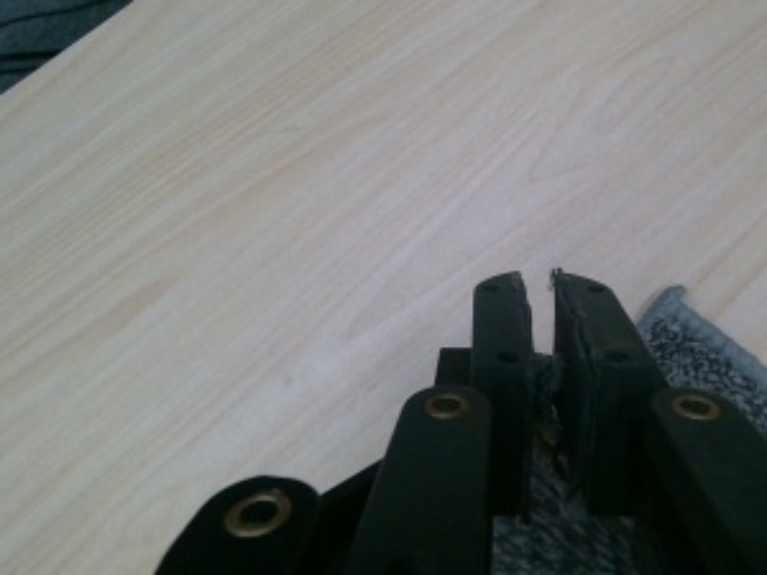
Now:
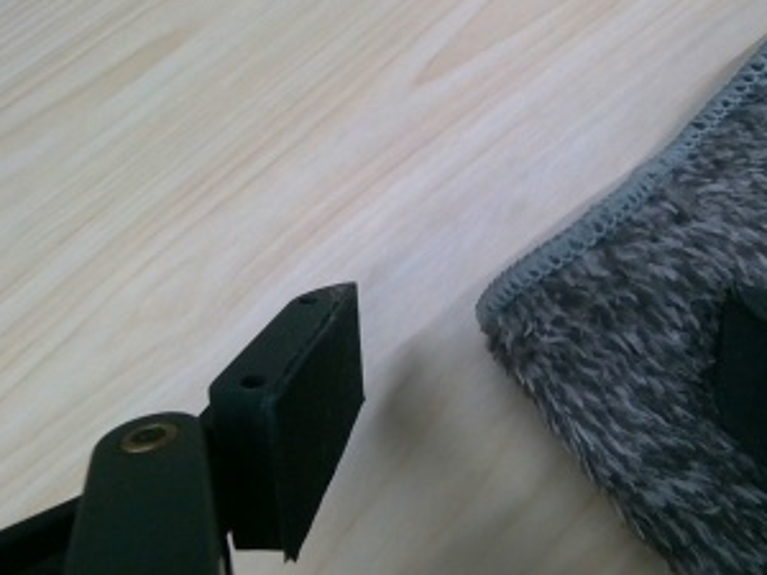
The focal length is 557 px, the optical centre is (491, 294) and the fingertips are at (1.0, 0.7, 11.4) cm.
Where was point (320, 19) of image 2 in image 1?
[273, 274]
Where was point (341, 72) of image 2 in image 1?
[288, 325]
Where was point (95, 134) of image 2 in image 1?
[93, 373]
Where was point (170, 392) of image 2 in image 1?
out of view
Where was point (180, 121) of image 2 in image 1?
[161, 363]
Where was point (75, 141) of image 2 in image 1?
[77, 380]
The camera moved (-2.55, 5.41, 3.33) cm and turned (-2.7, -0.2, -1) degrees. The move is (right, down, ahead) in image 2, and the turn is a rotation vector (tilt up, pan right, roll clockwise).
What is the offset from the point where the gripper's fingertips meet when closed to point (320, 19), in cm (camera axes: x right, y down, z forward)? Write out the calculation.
Match in image 1: (273, 274)
Lens distortion: small
With the camera's turn undone = (273, 274) rotated by (2.7, 0.2, 1) degrees = (275, 244)
Parallax in y = 244 - 19 = 225 px
Pixels from centre = 244 - 294 = -50 px
Depth = (focal length * move down - pixels from centre * move ahead) / parallax = (557 * 5.41 - (-50) * 3.33) / 225 = (3013.37 - (-166.5)) / 225 = 3179.87 / 225 = 14.1 cm
Right of the camera = (x - centre x) * depth / focal length = (320 - 491) * 14.1 / 557 = -4.3 cm
Down from the camera = (y - centre y) * depth / focal length = (19 - 294) * 14.1 / 557 = -7.0 cm
From the fingertips = (right, down, depth) - fingertips = (-4.3, -7.0, 14.1) - (1.0, 0.7, 11.4) = (-5.3, -7.7, 2.7) cm
Between the fingers? no
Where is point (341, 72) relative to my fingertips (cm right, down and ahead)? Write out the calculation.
Match in image 1: (288, 325)
Lens distortion: small
With the camera's turn undone = (288, 325) rotated by (2.7, 0.2, 1) degrees = (290, 295)
Parallax in y = 295 - 72 = 223 px
Pixels from centre = 295 - 294 = 1 px
Depth = (focal length * move down - pixels from centre * move ahead) / parallax = (557 * 5.41 - 1 * 3.33) / 223 = (3013.37 - 3.33) / 223 = 3010.04 / 223 = 13.5 cm
Right of the camera = (x - centre x) * depth / focal length = (341 - 491) * 13.5 / 557 = -3.6 cm
Down from the camera = (y - centre y) * depth / focal length = (72 - 294) * 13.5 / 557 = -5.4 cm
From the fingertips = (right, down, depth) - fingertips = (-3.6, -5.4, 13.5) - (1.0, 0.7, 11.4) = (-4.6, -6.1, 2.1) cm
Between the fingers? no
